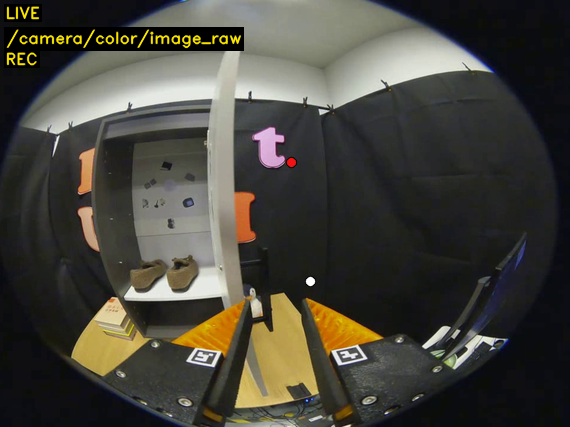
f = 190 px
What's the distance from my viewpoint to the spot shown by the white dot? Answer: 1176 mm
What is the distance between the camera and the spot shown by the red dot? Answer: 1106 mm
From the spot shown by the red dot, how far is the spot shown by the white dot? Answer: 854 mm
